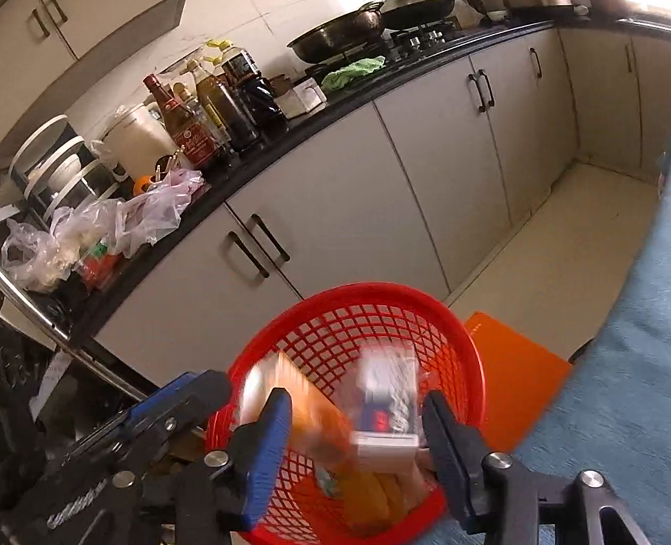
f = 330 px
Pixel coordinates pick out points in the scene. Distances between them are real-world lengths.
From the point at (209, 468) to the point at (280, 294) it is 66 cm.
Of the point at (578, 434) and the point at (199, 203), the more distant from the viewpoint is the point at (199, 203).
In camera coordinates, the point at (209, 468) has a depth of 7 cm.
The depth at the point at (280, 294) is 72 cm.
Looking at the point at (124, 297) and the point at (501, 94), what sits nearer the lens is the point at (124, 297).
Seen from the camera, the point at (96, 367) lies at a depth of 55 cm.
